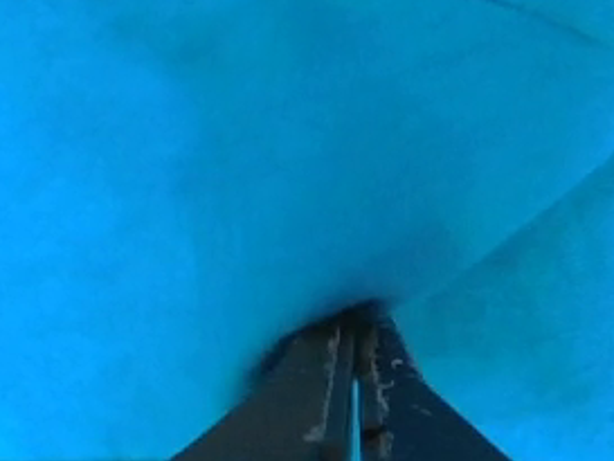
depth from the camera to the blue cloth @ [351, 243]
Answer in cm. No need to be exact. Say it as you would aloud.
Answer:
fourteen centimetres
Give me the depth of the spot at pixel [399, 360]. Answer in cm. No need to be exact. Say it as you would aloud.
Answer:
twelve centimetres
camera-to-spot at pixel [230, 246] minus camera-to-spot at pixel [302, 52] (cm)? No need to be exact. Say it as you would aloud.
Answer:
two centimetres
